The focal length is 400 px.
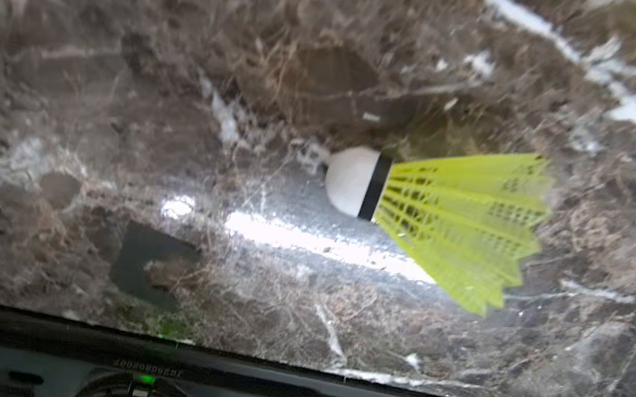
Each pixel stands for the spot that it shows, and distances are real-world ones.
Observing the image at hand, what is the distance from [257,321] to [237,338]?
15mm

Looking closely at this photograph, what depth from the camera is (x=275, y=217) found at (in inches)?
7.37

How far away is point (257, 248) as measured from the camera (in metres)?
0.191

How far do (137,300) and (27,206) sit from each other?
62 mm

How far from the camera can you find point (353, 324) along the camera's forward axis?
0.682 ft

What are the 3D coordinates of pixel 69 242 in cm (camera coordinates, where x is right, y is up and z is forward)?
(-11.5, -2.0, 18.0)

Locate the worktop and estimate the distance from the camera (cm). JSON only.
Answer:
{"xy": [46, 74], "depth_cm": 16.1}

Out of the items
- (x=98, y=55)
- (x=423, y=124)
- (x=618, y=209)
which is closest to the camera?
(x=98, y=55)

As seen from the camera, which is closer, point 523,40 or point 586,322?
point 523,40

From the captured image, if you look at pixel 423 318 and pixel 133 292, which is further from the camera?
pixel 423 318

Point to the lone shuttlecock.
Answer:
(450, 218)

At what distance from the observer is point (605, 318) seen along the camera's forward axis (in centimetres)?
22.3

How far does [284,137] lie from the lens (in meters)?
0.178

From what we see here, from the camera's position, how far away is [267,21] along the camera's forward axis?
0.165 metres

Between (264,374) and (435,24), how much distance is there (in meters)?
0.176

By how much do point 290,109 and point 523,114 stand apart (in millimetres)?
103

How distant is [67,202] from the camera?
6.91 inches

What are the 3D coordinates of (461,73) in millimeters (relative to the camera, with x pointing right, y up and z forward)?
(60, 48, 178)

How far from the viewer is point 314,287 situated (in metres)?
0.199
